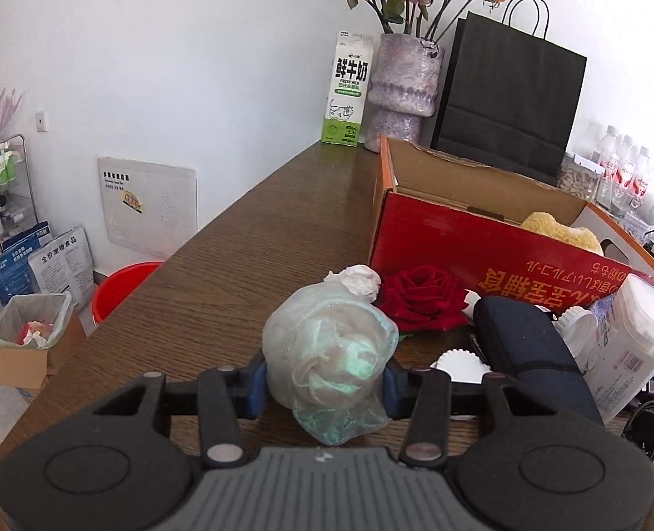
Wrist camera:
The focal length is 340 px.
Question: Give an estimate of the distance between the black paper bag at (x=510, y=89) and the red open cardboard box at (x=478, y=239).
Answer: 18.9 inches

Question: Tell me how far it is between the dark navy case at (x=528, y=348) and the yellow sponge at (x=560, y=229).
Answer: 8.0 inches

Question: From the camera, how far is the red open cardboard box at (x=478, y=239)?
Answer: 8.5 inches

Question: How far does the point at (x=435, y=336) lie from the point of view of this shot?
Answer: 8.3 inches

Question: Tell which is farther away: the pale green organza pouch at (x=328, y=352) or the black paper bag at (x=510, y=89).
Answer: the black paper bag

